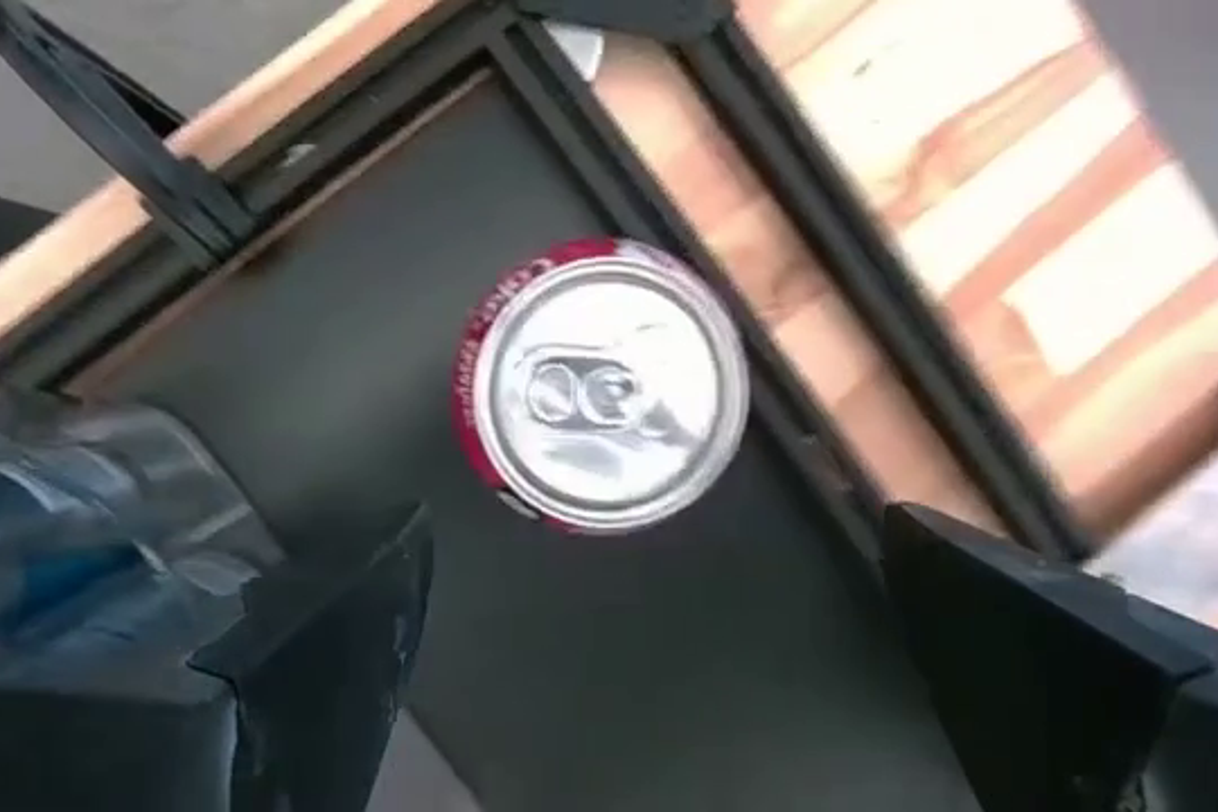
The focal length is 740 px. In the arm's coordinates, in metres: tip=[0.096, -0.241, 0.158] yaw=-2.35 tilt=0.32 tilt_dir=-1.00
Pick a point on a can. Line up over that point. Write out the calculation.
Can: pixel (601, 375)
Spot straight below the gripper: (626, 497)
Error right in the picture ~ -0.006 m
Error up in the picture ~ 0.024 m
Picture right, in the arm's axes = (cos(yaw), sin(yaw)) = (cos(-2.35), sin(-2.35)) = (-0.703, -0.711)
Picture up, in the arm's axes = (-sin(yaw), cos(yaw)) = (0.711, -0.703)
Move = error right * picture right + error up * picture up = -0.006 * (-0.703, -0.711) + 0.024 * (0.711, -0.703) = (0.021, -0.013) m
New position = tip + move = (0.096, -0.241) + (0.021, -0.013) = (0.117, -0.254) m
Length of the move = sqrt(0.021**2 + (-0.013)**2) = 0.025 m
Lined up before moving (within 0.02 m)? 0.025 >= 0.02, so no
